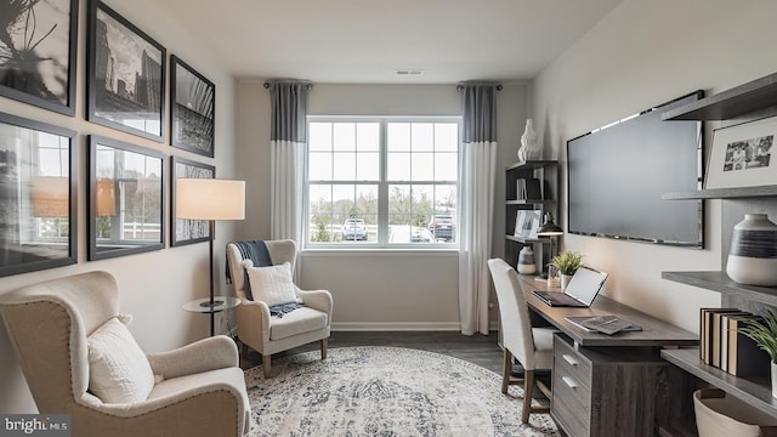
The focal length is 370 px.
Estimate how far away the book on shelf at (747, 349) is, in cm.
129.8
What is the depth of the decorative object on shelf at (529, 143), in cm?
338.9
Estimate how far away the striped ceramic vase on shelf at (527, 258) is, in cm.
343.6
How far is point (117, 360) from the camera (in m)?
1.56
